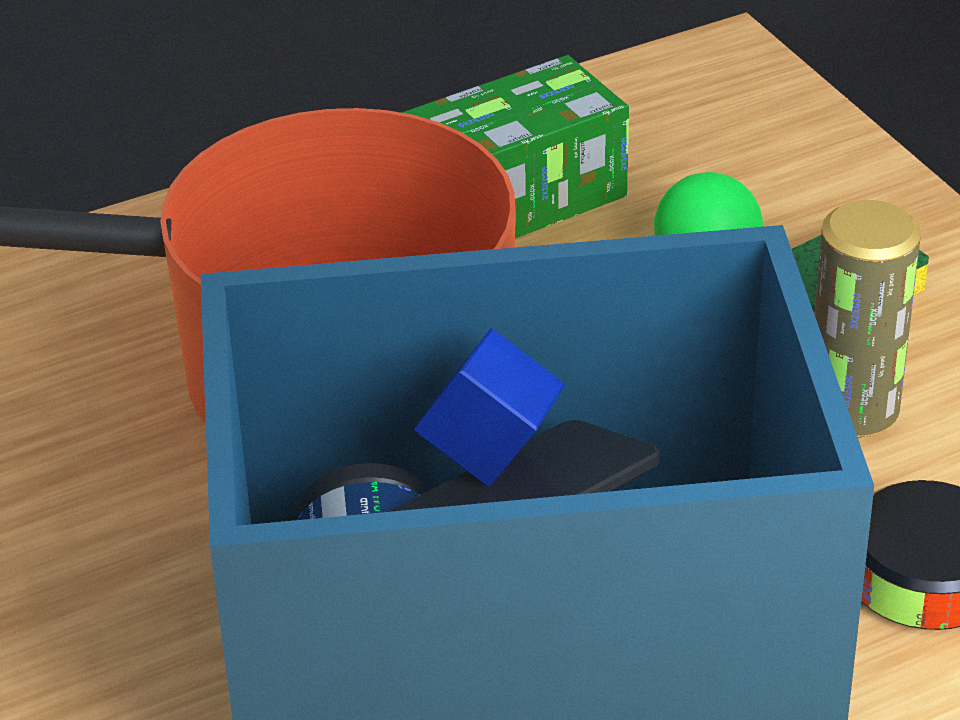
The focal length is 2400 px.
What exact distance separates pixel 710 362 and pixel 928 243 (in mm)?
288

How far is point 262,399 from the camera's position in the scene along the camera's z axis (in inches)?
49.59

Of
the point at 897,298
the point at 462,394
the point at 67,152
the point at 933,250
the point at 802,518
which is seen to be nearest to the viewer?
the point at 802,518

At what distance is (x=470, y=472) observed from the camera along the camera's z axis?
1.208m

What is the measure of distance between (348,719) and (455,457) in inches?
5.74

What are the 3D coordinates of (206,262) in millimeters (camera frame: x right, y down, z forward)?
(-163, -58, 1432)

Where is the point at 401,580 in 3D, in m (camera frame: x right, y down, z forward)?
(-0.036, 0.100, 1.091)

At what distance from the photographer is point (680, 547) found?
1.097 m

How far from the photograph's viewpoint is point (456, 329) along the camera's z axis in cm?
124.4

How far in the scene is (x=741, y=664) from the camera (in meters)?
1.152

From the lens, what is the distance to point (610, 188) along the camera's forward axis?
153.8cm

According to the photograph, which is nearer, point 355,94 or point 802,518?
point 802,518

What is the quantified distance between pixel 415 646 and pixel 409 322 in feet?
0.635

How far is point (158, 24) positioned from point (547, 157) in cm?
166.9

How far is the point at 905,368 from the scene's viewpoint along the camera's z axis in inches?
55.61

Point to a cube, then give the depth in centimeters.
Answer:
(490,408), 118.6 centimeters

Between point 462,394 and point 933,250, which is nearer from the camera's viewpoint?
point 462,394

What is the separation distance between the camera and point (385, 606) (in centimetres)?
110.0
